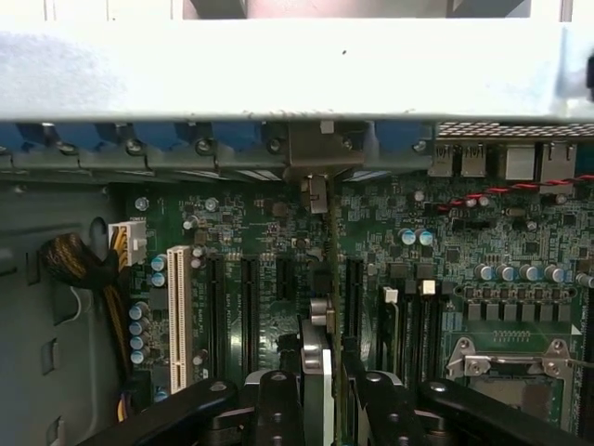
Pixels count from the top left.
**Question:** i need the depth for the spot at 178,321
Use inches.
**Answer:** around 8.2 in

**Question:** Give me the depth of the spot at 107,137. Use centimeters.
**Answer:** around 9.6 cm

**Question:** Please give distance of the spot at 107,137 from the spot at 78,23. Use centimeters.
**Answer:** around 3.8 cm

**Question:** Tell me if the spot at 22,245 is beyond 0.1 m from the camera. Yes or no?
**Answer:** yes

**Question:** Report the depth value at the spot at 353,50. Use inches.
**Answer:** around 2.4 in

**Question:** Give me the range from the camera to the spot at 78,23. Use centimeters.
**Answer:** around 6.2 cm

